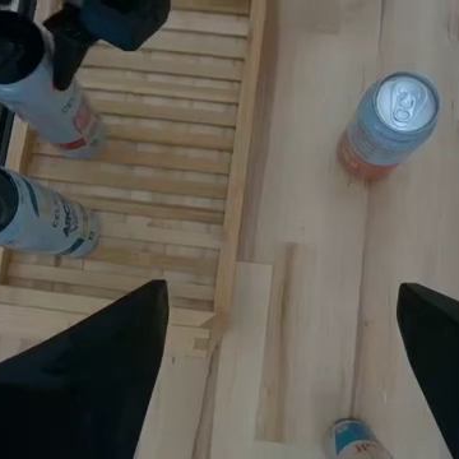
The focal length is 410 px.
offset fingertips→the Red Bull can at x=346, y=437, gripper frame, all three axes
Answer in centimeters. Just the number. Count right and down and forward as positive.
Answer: (6.9, 24.1, 18.6)
